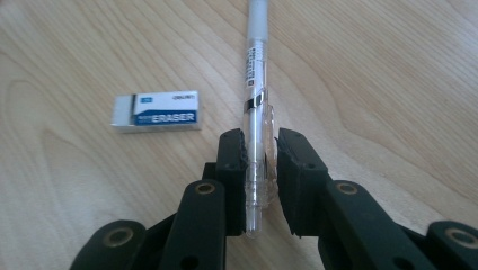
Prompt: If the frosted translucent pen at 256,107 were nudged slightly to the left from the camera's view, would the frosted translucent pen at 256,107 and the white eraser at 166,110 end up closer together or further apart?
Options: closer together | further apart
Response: closer together

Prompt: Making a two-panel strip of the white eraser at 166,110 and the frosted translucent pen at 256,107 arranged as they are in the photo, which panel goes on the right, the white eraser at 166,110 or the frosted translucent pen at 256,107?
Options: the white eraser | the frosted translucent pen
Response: the frosted translucent pen

